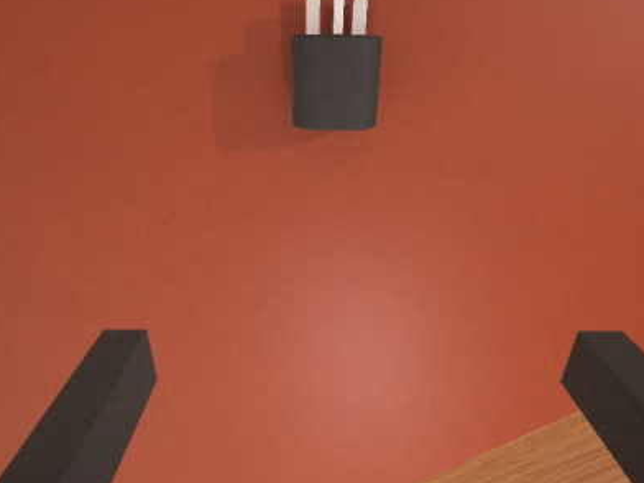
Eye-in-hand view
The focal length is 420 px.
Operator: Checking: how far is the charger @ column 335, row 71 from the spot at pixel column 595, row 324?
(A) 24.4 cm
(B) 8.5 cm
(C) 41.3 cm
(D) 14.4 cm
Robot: (A) 24.4 cm
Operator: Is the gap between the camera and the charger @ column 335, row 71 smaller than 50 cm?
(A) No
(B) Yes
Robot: (B) Yes
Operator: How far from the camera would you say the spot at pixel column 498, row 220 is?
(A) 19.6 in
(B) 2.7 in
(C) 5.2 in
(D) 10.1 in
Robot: (D) 10.1 in
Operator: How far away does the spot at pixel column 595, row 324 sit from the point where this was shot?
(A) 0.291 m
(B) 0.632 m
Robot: (A) 0.291 m
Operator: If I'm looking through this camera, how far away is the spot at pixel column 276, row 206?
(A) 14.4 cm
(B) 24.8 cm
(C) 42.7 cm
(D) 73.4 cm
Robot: (B) 24.8 cm
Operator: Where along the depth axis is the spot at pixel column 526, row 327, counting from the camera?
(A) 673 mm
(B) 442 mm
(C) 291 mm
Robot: (C) 291 mm
